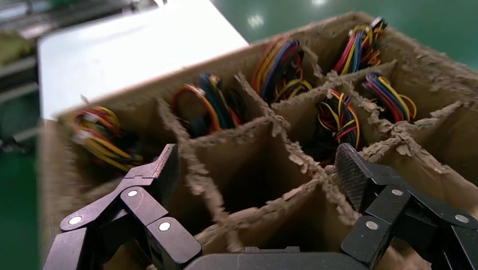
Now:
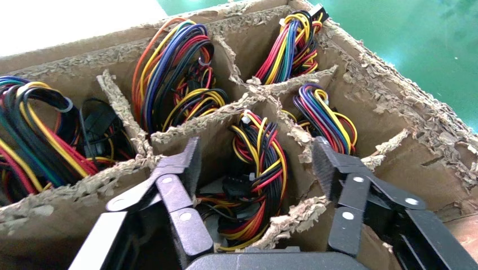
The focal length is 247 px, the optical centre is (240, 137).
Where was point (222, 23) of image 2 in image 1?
[307, 39]
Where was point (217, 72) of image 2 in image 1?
[306, 71]
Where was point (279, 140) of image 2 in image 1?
[354, 111]
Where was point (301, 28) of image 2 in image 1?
[366, 36]
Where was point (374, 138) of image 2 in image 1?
[432, 112]
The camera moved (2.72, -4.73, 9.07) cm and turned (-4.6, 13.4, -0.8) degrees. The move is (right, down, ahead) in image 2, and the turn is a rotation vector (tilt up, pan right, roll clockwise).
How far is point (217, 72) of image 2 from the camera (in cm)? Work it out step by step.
Match in image 1: (306, 71)
Lens distortion: small
Without the rotation = (306, 71) rotated by (4.6, -13.4, 0.8) degrees = (249, 52)
Parallax in x = 249 − 217 = 32 px
Pixels from centre = 249 − 240 = 9 px
Depth = (focal length × move right − pixels from centre × move ahead) / parallax = (247 × 2.72 − 9 × 9.07) / 32 = (671.84 − 81.63) / 32 = 590.21 / 32 = 18.4 cm
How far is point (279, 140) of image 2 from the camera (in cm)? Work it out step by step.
Match in image 1: (354, 111)
Lens distortion: small
Without the rotation = (354, 111) rotated by (4.6, -13.4, 0.8) degrees = (291, 94)
Parallax in y = 94 − 140 = -46 px
Pixels from centre = 94 − 137 = -43 px
Depth = (focal length × move down − pixels from centre × move ahead) / parallax = (247 × (-4.73) − (-43) × 9.07) / (-46) = (-1168.31 − (-390.01)) / (-46) = -778.3 / (-46) = 16.9 cm
